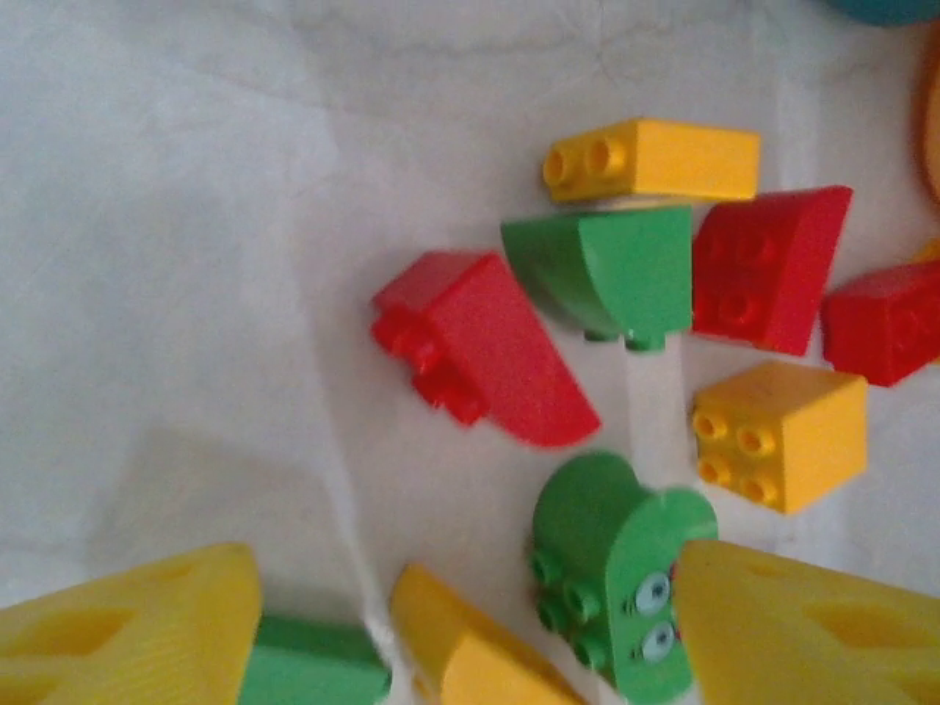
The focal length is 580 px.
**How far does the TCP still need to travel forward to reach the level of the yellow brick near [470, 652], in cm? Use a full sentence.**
In the pointing direction, the distance still to close between the jaws and the yellow brick near [470, 652] is 1.3cm.

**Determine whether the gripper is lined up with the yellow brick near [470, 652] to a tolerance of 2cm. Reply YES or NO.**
NO

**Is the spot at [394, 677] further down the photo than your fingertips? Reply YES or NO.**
YES.

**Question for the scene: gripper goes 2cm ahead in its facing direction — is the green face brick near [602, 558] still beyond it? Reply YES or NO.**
YES

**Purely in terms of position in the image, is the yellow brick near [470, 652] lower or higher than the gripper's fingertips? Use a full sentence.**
The yellow brick near [470, 652] is lower in the image.

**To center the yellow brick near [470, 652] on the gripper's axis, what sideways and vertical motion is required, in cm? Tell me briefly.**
Move 0.1cm to the right and 3.7cm down.

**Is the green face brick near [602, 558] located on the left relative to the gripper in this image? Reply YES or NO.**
NO

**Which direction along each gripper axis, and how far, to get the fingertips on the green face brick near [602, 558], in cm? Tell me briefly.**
Shift 3.3cm to the right, 3.1cm down and 3.3cm forward.

